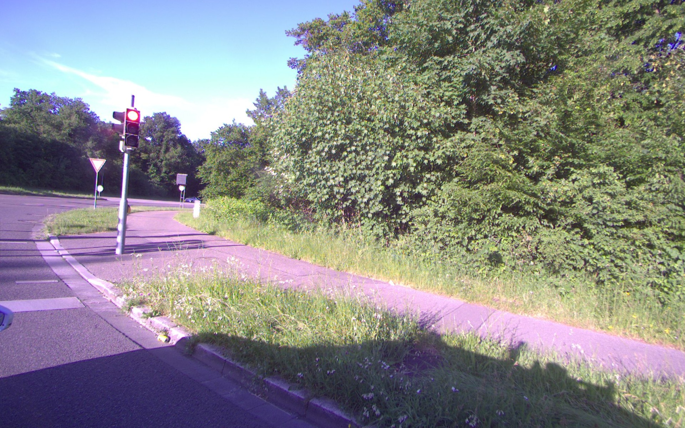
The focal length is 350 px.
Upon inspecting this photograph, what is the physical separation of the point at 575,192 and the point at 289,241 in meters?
7.19

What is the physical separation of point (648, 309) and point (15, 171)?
72.2 meters

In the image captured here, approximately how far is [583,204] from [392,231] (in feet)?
17.5

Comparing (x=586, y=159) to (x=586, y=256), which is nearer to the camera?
(x=586, y=256)

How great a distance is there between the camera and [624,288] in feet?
21.1

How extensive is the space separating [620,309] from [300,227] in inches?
370

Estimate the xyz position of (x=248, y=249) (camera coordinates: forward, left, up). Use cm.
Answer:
(1044, 284, -75)

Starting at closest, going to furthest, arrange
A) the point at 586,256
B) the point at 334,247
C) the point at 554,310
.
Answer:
the point at 554,310 < the point at 586,256 < the point at 334,247

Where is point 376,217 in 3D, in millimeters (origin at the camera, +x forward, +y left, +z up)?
(11233, -1038, 197)

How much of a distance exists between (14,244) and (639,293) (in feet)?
43.3

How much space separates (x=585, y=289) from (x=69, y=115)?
80660 millimetres

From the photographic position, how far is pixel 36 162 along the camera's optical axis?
57.1m

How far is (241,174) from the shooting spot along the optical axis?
2773 centimetres

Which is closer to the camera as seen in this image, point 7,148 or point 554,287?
point 554,287

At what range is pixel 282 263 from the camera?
8.69 m

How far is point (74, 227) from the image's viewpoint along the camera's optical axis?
36.7 ft

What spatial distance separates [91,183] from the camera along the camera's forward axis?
6748 cm

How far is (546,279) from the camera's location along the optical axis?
7327 millimetres

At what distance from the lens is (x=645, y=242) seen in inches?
251

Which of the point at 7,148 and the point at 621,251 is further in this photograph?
the point at 7,148

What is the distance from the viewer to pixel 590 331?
5.54m

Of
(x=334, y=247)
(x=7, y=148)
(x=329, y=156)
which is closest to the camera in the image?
(x=334, y=247)

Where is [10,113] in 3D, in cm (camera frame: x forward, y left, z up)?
(7874, 7465, 2374)
